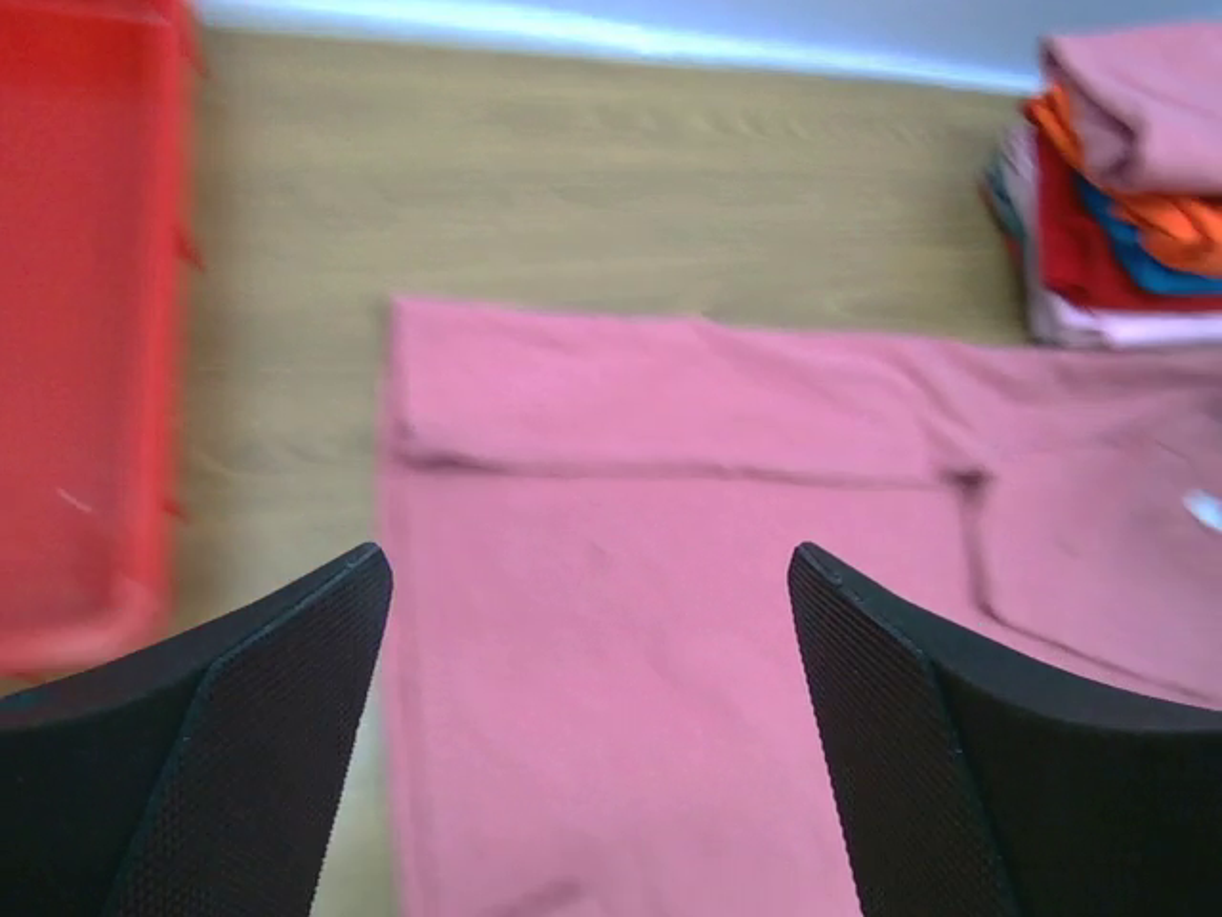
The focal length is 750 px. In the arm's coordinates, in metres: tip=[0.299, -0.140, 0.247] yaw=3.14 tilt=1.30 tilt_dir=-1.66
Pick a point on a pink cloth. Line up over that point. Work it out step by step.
Pink cloth: pixel (604, 486)
Spot straight below the gripper: (446, 695)
Error right in the image ≈ 0.077 m
Error up in the image ≈ 0.115 m
Image right, in the arm's axes = (cos(yaw), sin(yaw)) = (cos(3.14), sin(3.14)) = (-1.000, 0.002)
Image up, in the arm's axes = (-sin(yaw), cos(yaw)) = (-0.002, -1.000)
Move = error right × image right + error up × image up = 0.077 × (-1.000, 0.002) + 0.115 × (-0.002, -1.000) = (-0.077, -0.115) m
Goal = tip + move = (0.299, -0.140) + (-0.077, -0.115) = (0.222, -0.255) m
Distance to move = √((-0.077)² + (-0.115)²) = 0.138 m
Lined up to begin with (within 0.02 m)? 0.138 ≥ 0.02, so no
